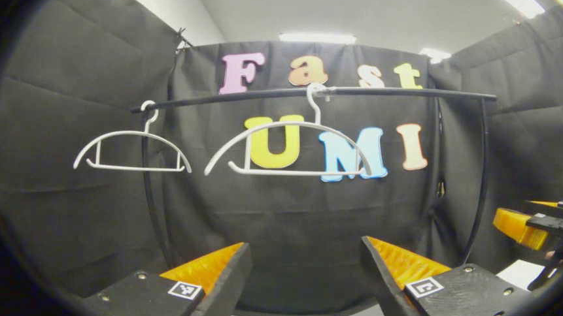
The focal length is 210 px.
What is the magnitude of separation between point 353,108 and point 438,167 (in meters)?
0.533

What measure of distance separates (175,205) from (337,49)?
4.189 ft

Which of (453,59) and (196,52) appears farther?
(196,52)

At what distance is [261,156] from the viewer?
91.4 cm

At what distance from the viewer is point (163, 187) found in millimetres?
937

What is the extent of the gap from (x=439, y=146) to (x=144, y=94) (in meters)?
1.581

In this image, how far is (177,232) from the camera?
93.8 centimetres

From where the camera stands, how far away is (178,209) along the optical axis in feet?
3.080

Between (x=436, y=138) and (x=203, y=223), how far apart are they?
120.6 cm

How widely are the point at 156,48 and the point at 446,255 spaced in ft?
6.853

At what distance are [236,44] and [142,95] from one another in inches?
25.27

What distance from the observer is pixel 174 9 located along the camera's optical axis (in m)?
1.109

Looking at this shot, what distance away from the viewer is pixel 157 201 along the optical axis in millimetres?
923

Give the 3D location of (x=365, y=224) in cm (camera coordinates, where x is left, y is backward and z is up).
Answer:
(-36.7, -83.9, -35.0)

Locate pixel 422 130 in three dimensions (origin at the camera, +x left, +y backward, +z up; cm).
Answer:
(-66.9, -82.7, 13.8)

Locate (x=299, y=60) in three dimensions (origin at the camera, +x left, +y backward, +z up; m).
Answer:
(-0.089, -0.997, 0.588)

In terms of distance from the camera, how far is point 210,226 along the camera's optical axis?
93.0 cm

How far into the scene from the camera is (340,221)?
86.0 centimetres

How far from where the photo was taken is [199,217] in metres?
0.935
